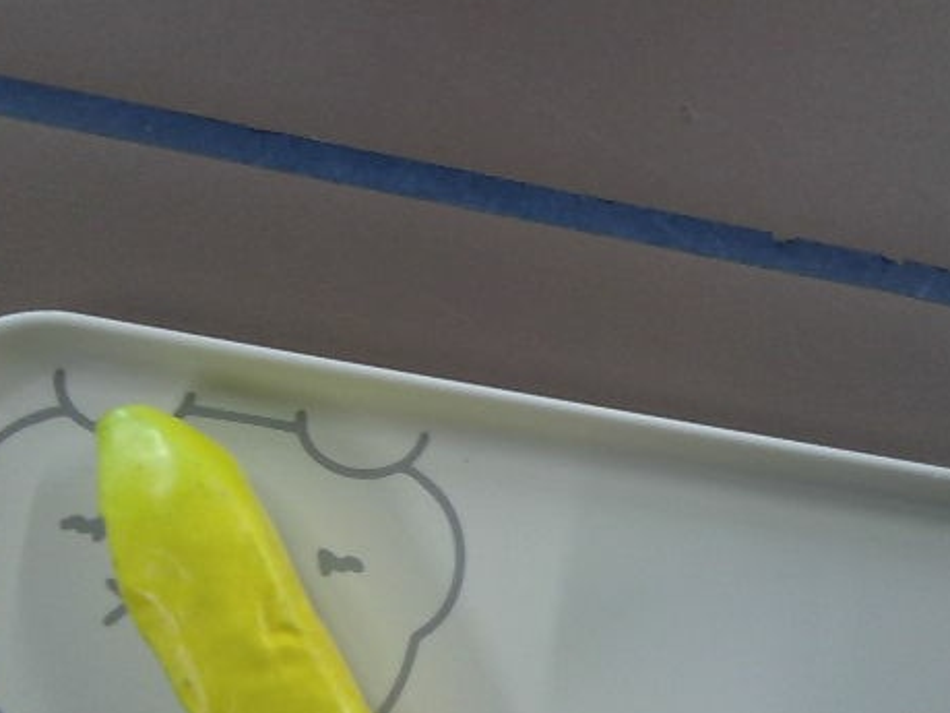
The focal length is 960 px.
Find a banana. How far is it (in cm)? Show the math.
Pixel: (215, 596)
Edges: (175, 683), (315, 612)
Size in pixels = √((315 - 175)² + (683 - 612)²) = 157 px
Physical size ≈ 2.9 cm
Depth = focal length · physical size / size in pixels = 960 · 2.9 / 157 = 17.7 cm
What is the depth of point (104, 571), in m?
0.214
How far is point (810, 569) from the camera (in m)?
0.235
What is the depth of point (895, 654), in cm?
23.4
